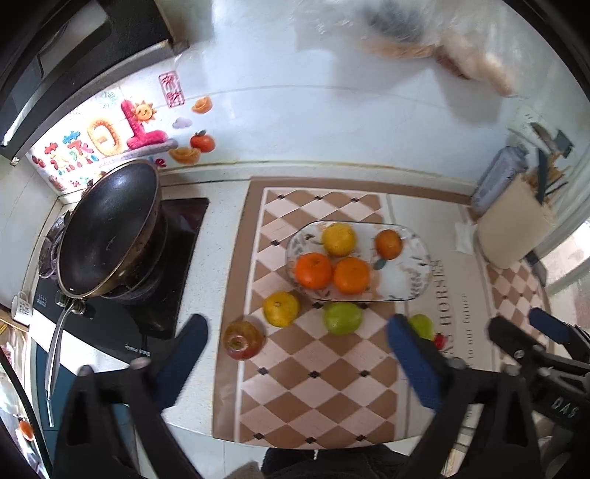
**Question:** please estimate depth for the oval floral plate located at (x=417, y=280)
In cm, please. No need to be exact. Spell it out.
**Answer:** Thirty-eight centimetres.

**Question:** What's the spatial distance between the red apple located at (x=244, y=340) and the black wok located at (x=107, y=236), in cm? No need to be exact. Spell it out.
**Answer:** Forty centimetres.

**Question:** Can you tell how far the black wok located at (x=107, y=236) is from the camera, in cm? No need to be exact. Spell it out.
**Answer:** Thirty-eight centimetres.

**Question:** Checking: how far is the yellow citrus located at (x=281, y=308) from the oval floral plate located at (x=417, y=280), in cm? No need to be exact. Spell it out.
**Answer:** Twenty-six centimetres.

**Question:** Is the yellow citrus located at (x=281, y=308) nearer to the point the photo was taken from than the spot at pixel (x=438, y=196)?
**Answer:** Yes.

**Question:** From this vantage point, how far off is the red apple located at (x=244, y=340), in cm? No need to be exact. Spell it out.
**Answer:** Thirty centimetres.

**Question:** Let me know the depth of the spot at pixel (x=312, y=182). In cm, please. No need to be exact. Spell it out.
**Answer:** Fifty-two centimetres.

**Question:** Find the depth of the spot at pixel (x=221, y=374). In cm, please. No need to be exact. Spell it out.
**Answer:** Thirty-two centimetres.

